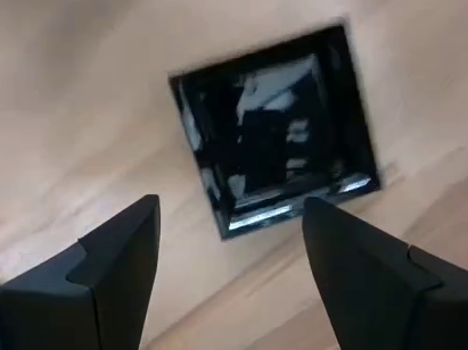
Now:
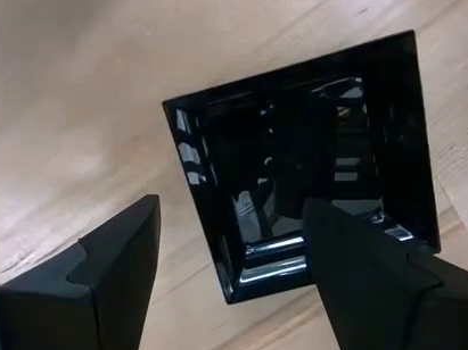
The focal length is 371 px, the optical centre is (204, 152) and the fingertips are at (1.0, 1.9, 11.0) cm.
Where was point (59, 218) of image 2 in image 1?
[84, 183]
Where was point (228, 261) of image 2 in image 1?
[223, 211]
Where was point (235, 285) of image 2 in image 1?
[228, 229]
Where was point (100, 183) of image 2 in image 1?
[117, 149]
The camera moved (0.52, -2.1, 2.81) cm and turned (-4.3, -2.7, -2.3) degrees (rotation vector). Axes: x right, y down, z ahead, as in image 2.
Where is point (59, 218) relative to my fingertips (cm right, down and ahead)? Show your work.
Match in image 1: (84, 183)
Lens distortion: small
Corrected for the turn = (84, 183) rotated by (4.3, 2.7, 2.3) degrees = (103, 150)
Disparity in y = 150 - 218 = -68 px
Pixels from centre = 150 - 152 = -2 px
Depth = (focal length * move down - pixels from centre * move ahead) / disparity = (371 * (-2.1) - (-2) * 2.81) / (-68) = (-779.1 - (-5.62)) / (-68) = -773.48 / (-68) = 11.4 cm
Right of the camera = (x - centre x) * depth / focal length = (59 - 204) * 11.4 / 371 = -4.5 cm
Down from the camera = (y - centre y) * depth / focal length = (218 - 152) * 11.4 / 371 = 2.0 cm
Offset = (right, down, depth) - fingertips = (-4.5, 2.0, 11.4) - (1.0, 1.9, 11.0) = (-5.5, 0.1, 0.4) cm
If I closed now, would that point be between the fingertips? no
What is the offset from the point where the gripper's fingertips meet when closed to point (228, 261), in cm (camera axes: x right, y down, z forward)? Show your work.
Match in image 1: (223, 211)
Lens distortion: small
Corrected for the turn = (223, 211) rotated by (4.3, 2.7, 2.3) degrees = (239, 184)
Disparity in y = 184 - 261 = -77 px
Pixels from centre = 184 - 152 = 32 px
Depth = (focal length * move down - pixels from centre * move ahead) / disparity = (371 * (-2.1) - 32 * 2.81) / (-77) = (-779.1 - 89.92) / (-77) = -869.02 / (-77) = 11.3 cm
Right of the camera = (x - centre x) * depth / focal length = (228 - 204) * 11.3 / 371 = 0.7 cm
Down from the camera = (y - centre y) * depth / focal length = (261 - 152) * 11.3 / 371 = 3.3 cm
Offset = (right, down, depth) - fingertips = (0.7, 3.3, 11.3) - (1.0, 1.9, 11.0) = (-0.3, 1.4, 0.3) cm
If I closed now, would that point be between the fingertips? maybe
